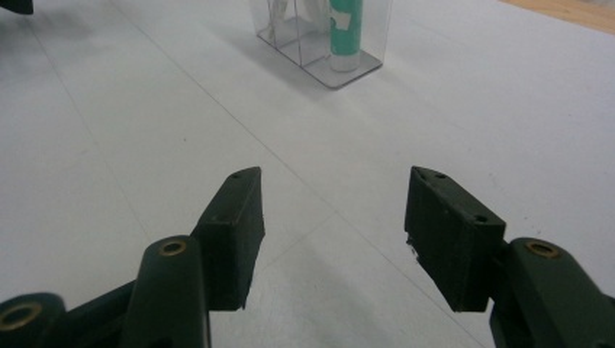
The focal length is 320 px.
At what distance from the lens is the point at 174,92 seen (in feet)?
0.888

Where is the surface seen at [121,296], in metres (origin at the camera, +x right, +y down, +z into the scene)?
(-0.037, 0.024, 0.062)

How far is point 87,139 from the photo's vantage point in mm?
240

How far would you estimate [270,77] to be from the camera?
273 millimetres

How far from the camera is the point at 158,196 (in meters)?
0.201

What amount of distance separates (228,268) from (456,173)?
16.6 cm

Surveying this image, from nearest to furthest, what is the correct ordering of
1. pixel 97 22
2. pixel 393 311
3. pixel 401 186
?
pixel 393 311
pixel 401 186
pixel 97 22

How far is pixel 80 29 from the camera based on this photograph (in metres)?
0.356

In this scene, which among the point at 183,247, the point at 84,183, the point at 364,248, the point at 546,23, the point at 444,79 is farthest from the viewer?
the point at 546,23

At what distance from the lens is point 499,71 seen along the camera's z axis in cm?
25.5

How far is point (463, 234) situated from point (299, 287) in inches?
4.09

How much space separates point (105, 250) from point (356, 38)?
8.48 inches

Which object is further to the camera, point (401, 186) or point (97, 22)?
point (97, 22)

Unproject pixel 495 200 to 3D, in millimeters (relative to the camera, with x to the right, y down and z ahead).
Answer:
(108, 16, 180)

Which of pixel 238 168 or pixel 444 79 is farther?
pixel 444 79

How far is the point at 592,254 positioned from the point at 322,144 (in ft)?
0.520

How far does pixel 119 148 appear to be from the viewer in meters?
0.232

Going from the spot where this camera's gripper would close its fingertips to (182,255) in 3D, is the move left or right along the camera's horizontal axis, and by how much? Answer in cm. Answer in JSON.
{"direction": "left", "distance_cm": 3.4}

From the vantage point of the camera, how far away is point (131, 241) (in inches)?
7.15

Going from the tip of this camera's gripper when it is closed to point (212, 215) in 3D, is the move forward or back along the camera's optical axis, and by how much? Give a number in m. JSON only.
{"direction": "back", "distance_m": 0.039}

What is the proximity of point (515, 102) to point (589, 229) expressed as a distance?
10.6cm

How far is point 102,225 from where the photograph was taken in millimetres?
190

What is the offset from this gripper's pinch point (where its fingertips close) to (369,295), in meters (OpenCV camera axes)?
(0.021, 0.053, 0.041)

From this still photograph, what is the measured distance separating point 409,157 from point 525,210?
7.1 centimetres

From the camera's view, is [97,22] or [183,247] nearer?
[183,247]

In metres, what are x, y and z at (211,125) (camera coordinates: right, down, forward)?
(-0.073, -0.037, 0.241)

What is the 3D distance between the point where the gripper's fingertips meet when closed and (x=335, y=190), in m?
0.082
